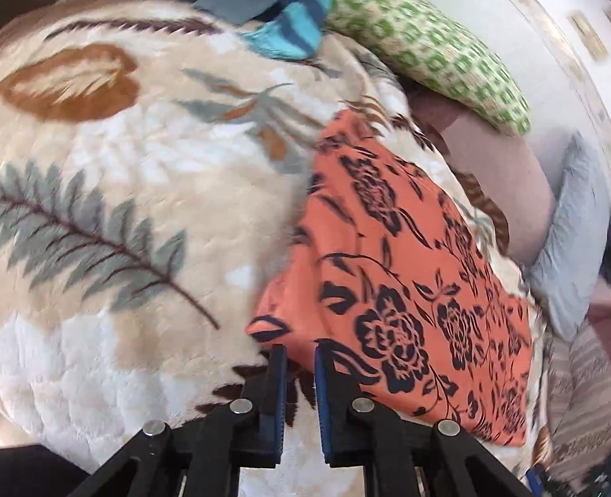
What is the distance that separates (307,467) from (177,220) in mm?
149

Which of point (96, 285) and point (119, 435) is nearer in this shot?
point (119, 435)

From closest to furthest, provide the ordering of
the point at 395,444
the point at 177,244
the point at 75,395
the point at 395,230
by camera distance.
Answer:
the point at 395,444
the point at 75,395
the point at 177,244
the point at 395,230

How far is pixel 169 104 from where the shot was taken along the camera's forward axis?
6.58 inches

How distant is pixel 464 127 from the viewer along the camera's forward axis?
0.528m

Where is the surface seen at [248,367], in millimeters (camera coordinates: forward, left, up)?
(126, 28, -57)

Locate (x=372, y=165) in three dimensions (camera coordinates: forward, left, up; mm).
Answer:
(236, -59, 74)

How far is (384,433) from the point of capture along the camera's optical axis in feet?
0.198

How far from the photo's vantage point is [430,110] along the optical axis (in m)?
0.545

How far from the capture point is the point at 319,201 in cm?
17.2

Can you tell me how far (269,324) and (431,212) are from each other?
8.65 inches

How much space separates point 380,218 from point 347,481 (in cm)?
18.5

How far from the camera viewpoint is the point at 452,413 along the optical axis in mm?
170

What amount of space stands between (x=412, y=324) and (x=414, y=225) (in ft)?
0.310

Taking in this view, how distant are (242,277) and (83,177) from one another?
108 millimetres

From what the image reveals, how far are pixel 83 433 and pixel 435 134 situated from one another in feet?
1.984

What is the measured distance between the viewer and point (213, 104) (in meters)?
0.193

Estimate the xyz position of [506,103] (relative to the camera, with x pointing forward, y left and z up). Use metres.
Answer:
(0.420, -0.422, 0.321)

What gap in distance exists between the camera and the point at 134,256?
0.384 ft

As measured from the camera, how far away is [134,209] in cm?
12.5

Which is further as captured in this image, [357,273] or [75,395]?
[357,273]

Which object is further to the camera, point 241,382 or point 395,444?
point 241,382

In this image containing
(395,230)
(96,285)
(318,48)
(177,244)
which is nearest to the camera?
(96,285)
